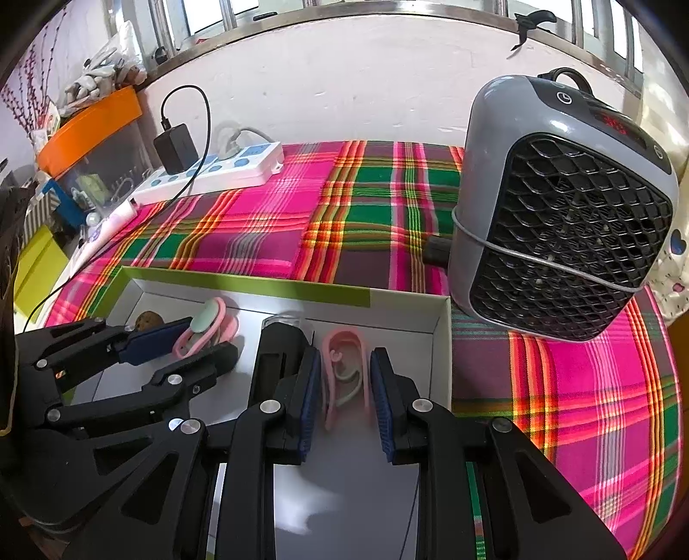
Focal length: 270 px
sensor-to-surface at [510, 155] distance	7.0 cm
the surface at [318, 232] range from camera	20.4 cm
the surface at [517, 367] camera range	12.1 cm
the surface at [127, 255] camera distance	23.7 cm
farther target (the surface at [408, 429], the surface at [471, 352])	the surface at [471, 352]
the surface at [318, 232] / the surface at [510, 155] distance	15.5 cm
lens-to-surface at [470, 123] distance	8.4 cm
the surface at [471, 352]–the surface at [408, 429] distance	8.0 cm
